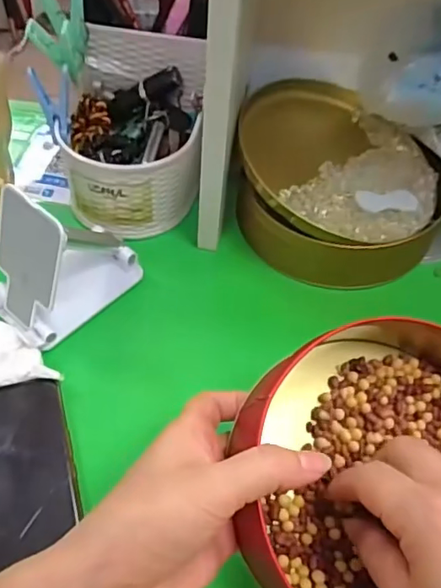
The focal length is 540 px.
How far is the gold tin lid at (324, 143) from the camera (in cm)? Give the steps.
Edges: (250, 96), (425, 229)
Actual size ≈ 17.6 cm
Size in the image = √((425 − 250)² + (229 − 96)²) = 220 px
Distance = focal length × actual size ÷ size in the image = 540 × 17.6 ÷ 220 = 43.2 cm
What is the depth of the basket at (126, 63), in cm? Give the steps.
Edges: (133, 29), (133, 239)
Actual size ≈ 17.2 cm
Size in the image = 239 − 29 = 210 px
Distance = focal length × actual size ÷ size in the image = 540 × 17.2 ÷ 210 = 44.2 cm
